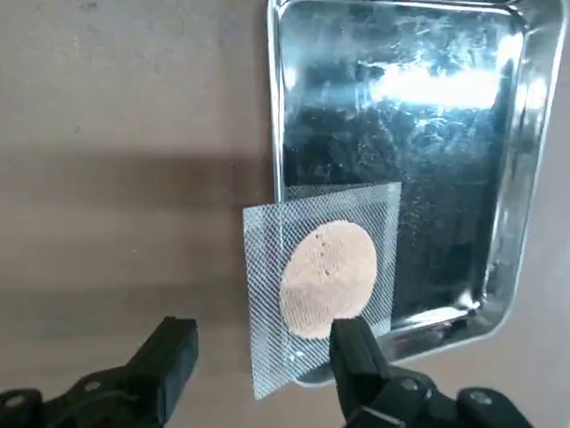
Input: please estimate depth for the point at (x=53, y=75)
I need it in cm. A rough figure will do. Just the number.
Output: 17
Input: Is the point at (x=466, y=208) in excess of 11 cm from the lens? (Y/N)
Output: Y
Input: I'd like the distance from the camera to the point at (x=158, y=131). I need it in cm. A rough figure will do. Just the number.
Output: 19
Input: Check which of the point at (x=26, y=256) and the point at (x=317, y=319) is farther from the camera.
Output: point at (x=317, y=319)
